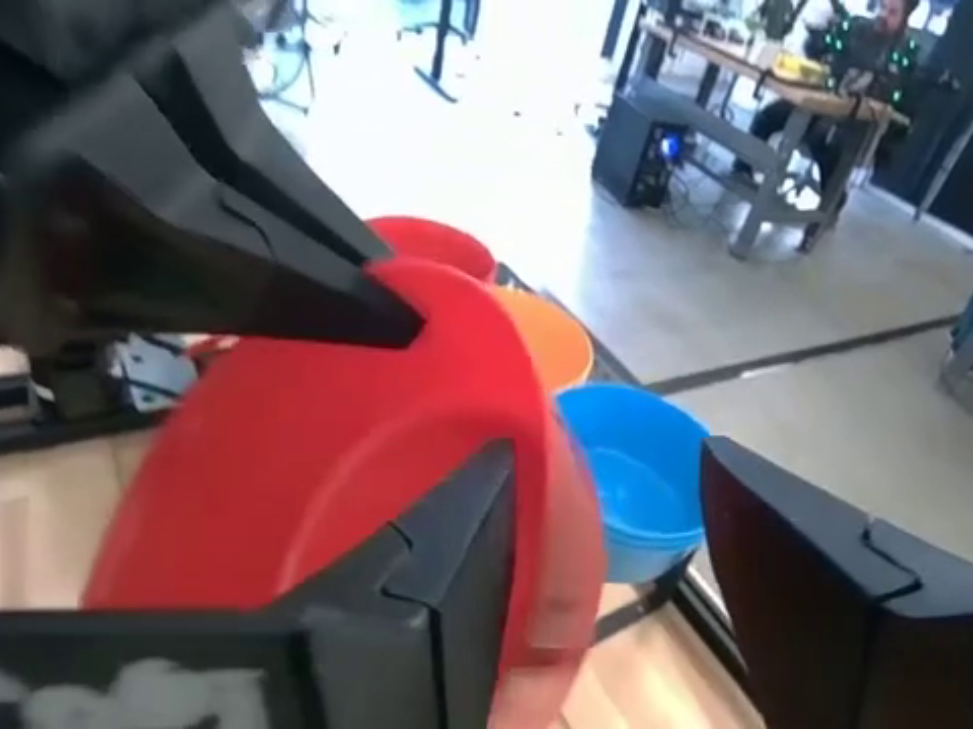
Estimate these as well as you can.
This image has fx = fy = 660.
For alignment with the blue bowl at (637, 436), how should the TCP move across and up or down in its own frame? 1.5in right, 5.5in down
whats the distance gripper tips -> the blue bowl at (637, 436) 12.6in
